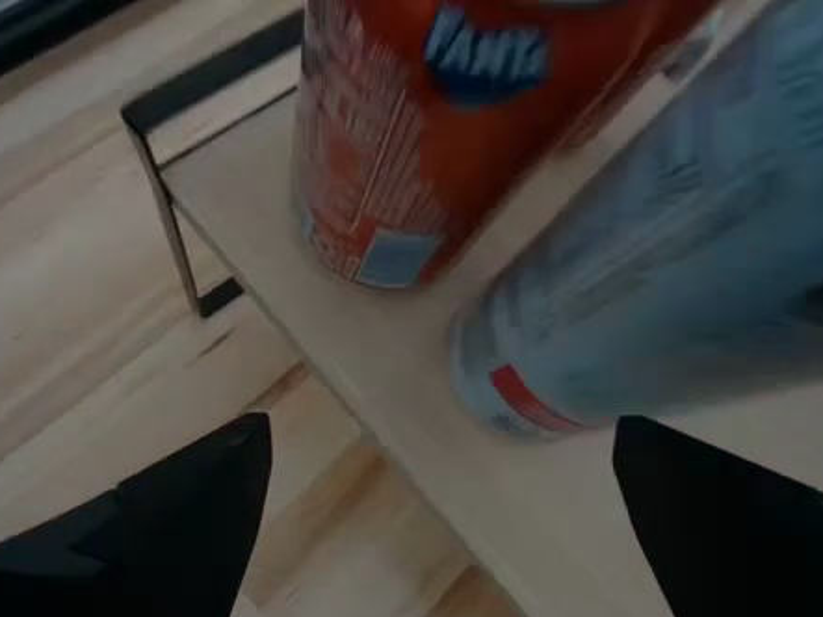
The orange aluminium Fanta can at (450, 84) lies roughly 6.3 cm from the fingertips.
